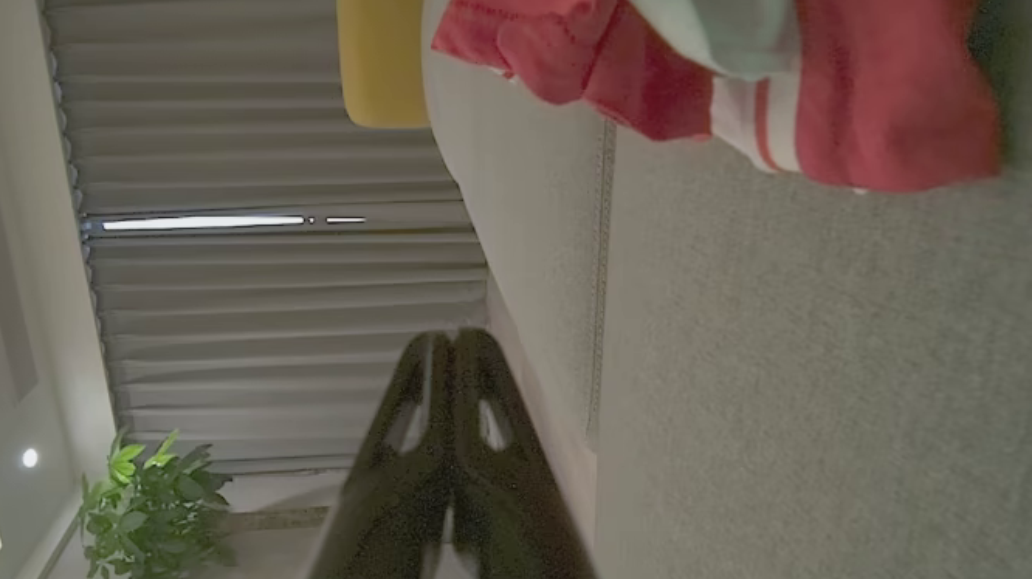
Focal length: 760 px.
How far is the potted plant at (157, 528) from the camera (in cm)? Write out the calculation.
True size ≈ 60.0 cm
Opposite edges: (84, 537), (221, 522)
Apparent size = √((221 − 84)² + (537 − 522)²) = 138 px
Distance = focal length × true size / apparent size = 760 × 60.0 / 138 = 330.4 cm
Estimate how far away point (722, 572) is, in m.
0.254
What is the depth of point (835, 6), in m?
0.146
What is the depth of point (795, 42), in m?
0.152
